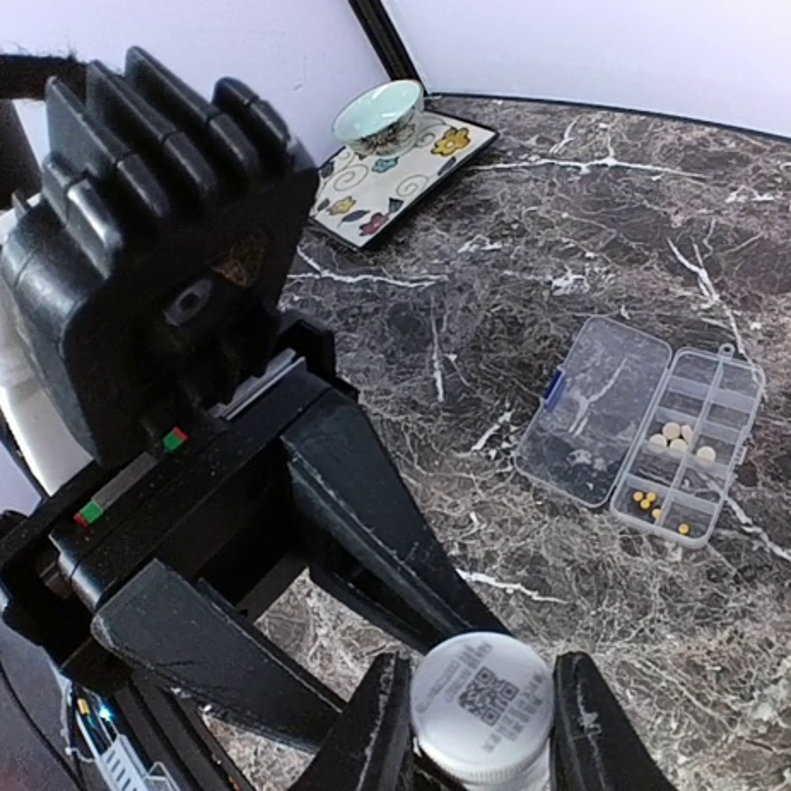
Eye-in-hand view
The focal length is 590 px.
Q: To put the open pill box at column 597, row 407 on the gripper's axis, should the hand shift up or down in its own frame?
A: down
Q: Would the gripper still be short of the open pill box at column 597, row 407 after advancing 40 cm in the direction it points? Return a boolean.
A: false
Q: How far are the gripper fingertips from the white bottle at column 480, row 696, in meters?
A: 0.006 m
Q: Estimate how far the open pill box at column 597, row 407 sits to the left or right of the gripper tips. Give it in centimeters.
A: right 8.0 cm
